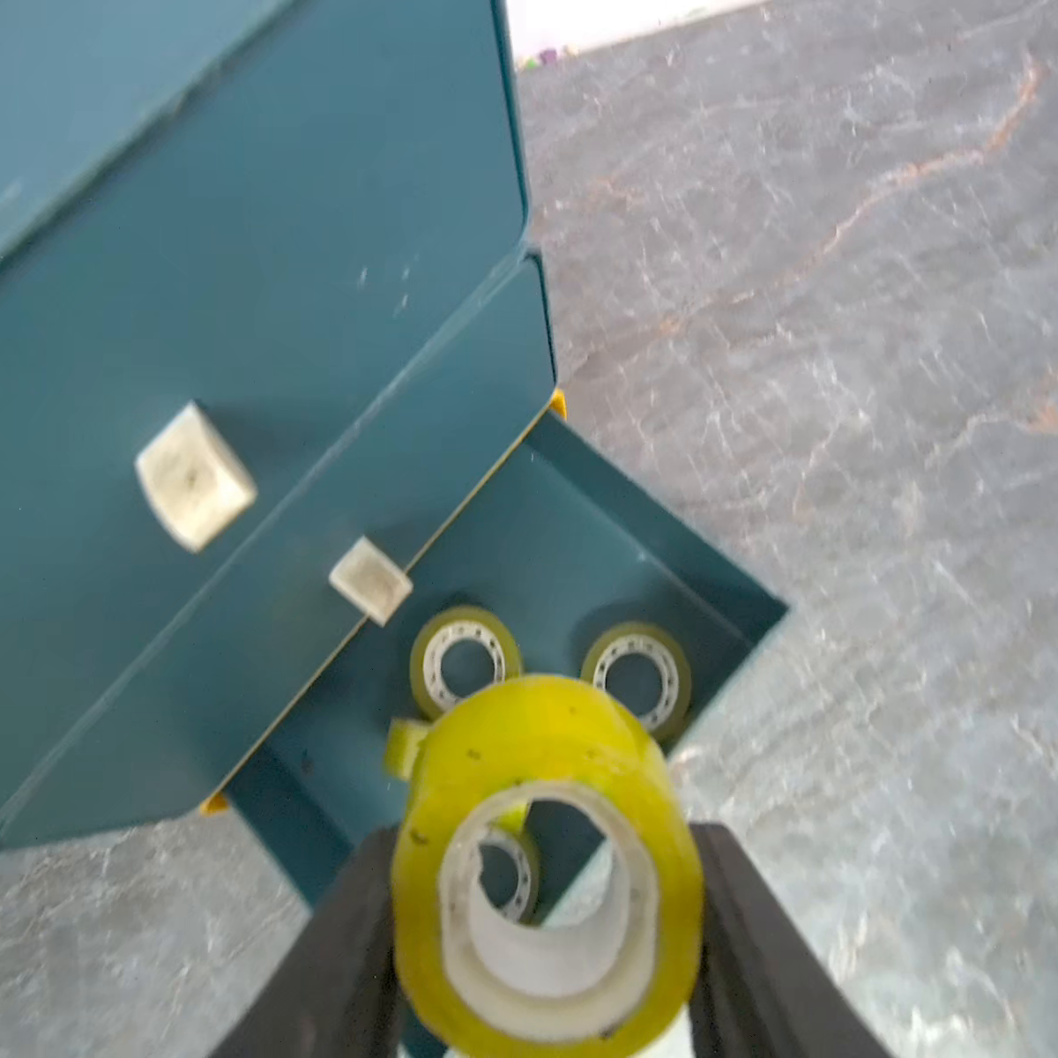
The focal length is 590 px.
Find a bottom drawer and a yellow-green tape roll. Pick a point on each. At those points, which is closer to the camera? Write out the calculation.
Bottom drawer: pixel (558, 548), depth: about 28.7 cm
Yellow-green tape roll: pixel (582, 989), depth: about 7.5 cm
Comparison: 7.5 < 28.7
Closer to the camera: yellow-green tape roll
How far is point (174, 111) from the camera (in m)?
0.079
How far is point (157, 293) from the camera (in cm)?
9.0
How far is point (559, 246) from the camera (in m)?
0.344
